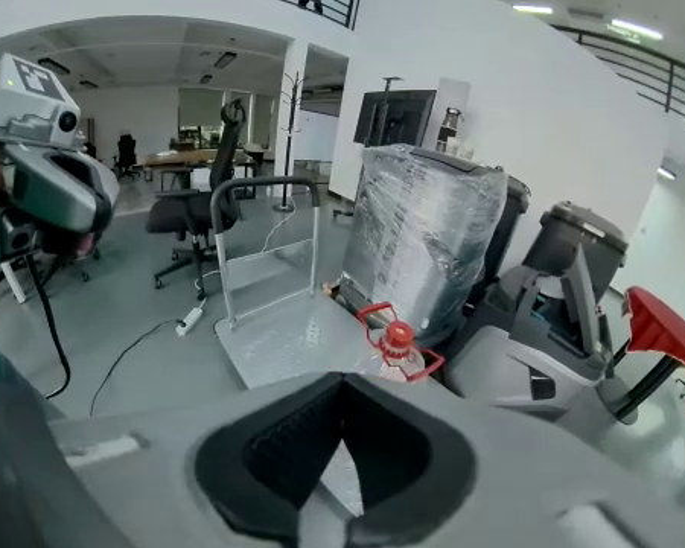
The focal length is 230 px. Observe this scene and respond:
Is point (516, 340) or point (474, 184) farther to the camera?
point (474, 184)

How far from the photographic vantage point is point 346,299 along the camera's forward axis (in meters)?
1.409

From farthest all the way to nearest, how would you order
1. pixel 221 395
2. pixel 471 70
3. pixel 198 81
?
pixel 198 81 > pixel 471 70 > pixel 221 395

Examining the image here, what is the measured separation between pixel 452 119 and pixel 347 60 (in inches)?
127.65

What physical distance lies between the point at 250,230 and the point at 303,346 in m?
1.733

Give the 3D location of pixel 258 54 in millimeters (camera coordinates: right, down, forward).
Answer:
(-1603, -4123, 3129)

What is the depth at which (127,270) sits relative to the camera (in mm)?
1443

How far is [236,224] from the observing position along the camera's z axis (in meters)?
2.413

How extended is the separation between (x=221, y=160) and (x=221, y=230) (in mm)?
725

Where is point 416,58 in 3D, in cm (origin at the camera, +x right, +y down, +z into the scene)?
(88.9, -254.8, 202.8)

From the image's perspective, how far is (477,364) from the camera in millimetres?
838

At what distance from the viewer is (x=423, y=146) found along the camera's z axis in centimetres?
207.9

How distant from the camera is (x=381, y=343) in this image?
514 millimetres

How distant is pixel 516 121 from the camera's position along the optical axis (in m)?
1.544

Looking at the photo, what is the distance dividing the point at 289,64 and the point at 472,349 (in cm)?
378.9

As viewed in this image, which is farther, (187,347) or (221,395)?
(187,347)

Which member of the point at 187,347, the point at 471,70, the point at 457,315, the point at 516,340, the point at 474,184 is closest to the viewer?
the point at 516,340

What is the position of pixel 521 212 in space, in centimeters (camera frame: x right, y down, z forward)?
(120.6, -40.0, 129.1)

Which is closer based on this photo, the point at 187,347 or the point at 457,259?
the point at 457,259

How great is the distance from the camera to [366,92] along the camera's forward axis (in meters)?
2.750

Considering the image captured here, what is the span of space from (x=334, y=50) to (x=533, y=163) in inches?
123.80

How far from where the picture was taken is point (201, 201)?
1324 mm

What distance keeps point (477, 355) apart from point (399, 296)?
433mm
